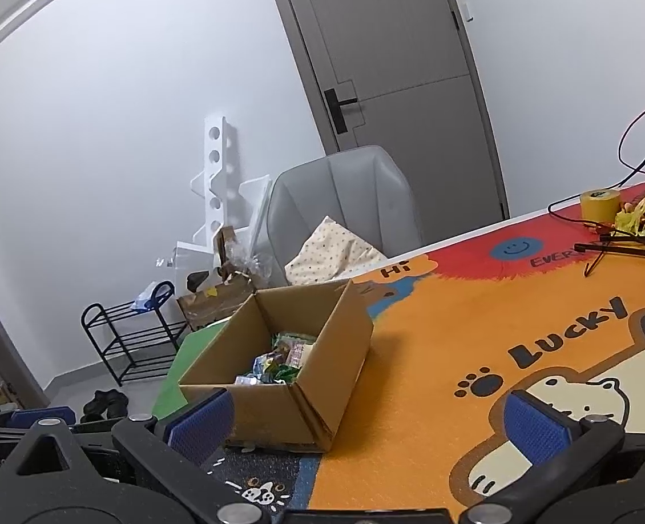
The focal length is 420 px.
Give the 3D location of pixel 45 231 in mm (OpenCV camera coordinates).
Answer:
(-1743, -217, 2270)

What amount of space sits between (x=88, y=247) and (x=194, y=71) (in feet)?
3.908

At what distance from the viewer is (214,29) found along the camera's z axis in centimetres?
195.3

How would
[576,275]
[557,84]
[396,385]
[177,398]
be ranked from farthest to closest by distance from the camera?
[557,84]
[177,398]
[576,275]
[396,385]

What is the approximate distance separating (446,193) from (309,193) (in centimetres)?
113.9

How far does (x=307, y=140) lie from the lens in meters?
2.178

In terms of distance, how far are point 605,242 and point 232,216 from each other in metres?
1.874

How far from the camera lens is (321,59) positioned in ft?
6.643

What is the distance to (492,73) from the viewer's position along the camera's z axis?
1.841 metres

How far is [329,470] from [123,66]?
232.5cm

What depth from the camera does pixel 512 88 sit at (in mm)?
1682

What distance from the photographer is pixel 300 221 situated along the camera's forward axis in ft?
4.594

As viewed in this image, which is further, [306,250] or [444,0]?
[444,0]

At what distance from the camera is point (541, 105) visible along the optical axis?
1.475 metres

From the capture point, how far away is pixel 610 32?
0.877 metres

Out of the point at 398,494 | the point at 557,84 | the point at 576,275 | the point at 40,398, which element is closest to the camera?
the point at 398,494

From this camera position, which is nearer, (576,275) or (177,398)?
(576,275)

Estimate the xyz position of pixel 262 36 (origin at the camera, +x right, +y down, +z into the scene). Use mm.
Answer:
(-332, -1161, 1979)

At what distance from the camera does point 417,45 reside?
1.999 m

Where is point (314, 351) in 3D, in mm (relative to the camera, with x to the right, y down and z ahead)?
(-8, 89, 422)

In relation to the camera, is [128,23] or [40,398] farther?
[40,398]

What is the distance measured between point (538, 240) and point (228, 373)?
56.8 centimetres

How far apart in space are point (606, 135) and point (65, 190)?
2662mm
